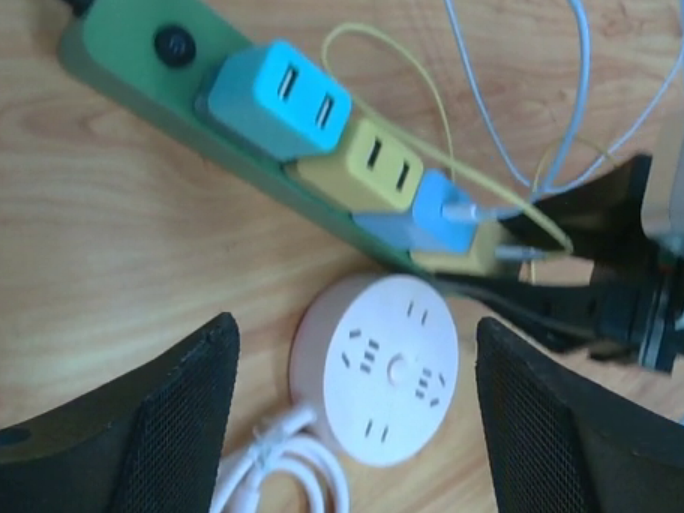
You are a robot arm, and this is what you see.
**With the photo rotated by two full turns, is the green power strip to the left or right of the blue plug at (270, 95)?**
Left

**Tap the yellow plug at (371, 173) on its left side, camera view. Does the yellow plug at (371, 173) end up closer or farther, relative to the green power strip?**
Farther

**If this photo were rotated 90 degrees counterclockwise, would the blue plug at (270, 95) end up below or above the round white socket?**
Below

**If paint floods the photo upward from the bottom, does the round white socket stay clear of it longer than the blue plug at (270, 95)?**
No

**Using a camera frame where z increases straight out from the lens, is the z value of the blue plug at (270, 95) larger than that of the round white socket?**
No

